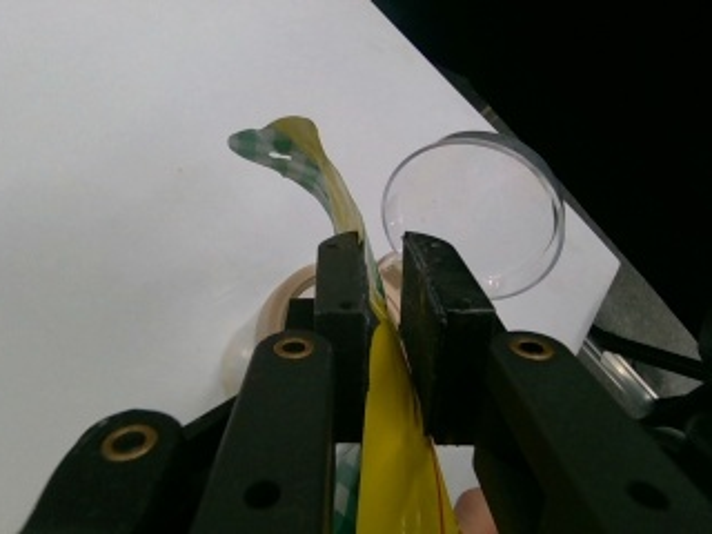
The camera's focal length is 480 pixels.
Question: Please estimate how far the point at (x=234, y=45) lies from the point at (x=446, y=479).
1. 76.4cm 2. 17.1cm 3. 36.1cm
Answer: 3

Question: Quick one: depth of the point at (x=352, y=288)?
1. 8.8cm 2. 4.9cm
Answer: 1

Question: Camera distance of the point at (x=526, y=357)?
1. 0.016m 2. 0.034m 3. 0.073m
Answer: 3

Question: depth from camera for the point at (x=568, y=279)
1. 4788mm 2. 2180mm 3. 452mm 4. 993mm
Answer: 3

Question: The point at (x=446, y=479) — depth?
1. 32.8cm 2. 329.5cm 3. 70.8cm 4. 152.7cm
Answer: 1

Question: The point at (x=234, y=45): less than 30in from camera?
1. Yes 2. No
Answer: 1

